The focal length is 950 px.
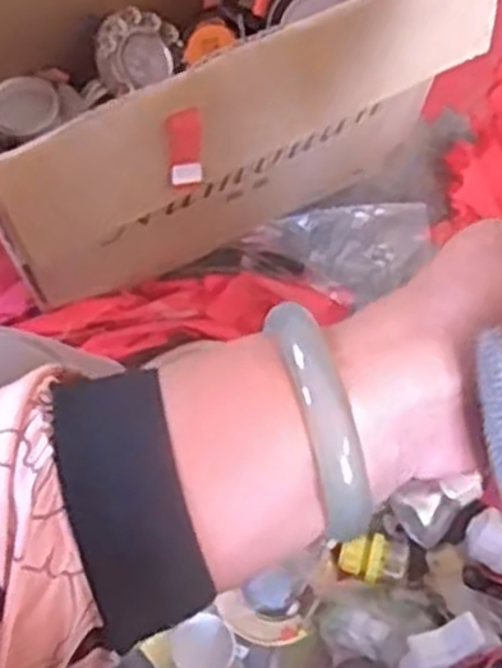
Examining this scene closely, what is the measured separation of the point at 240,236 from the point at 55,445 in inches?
22.39

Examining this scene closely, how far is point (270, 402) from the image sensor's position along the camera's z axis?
0.272 metres

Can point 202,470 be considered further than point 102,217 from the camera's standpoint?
No

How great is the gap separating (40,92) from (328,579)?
45.8 cm

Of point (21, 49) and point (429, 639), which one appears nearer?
point (429, 639)

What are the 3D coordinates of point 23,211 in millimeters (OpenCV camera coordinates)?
(-135, -73, 555)

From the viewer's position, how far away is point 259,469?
273 mm

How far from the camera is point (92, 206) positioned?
1.906ft

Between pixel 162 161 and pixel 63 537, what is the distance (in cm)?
34.9

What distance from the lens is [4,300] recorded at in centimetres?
85.3

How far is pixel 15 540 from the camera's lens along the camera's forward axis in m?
0.262

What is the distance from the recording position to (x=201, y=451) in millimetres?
270

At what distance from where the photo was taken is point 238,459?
271 millimetres

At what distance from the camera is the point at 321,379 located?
0.914 ft

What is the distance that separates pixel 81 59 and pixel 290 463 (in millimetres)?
594

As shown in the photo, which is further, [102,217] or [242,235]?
[242,235]

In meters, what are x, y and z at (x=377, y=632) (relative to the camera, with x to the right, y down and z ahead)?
(0.097, 0.229, 0.737)

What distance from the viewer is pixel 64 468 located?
272mm

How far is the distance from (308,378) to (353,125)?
486 millimetres

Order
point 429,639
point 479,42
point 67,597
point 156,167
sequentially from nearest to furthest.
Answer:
point 67,597
point 156,167
point 479,42
point 429,639

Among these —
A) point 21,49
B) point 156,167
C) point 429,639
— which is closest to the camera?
point 156,167

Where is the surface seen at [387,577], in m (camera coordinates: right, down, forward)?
(0.107, 0.191, 0.751)

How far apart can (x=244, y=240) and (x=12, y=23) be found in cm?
26.7
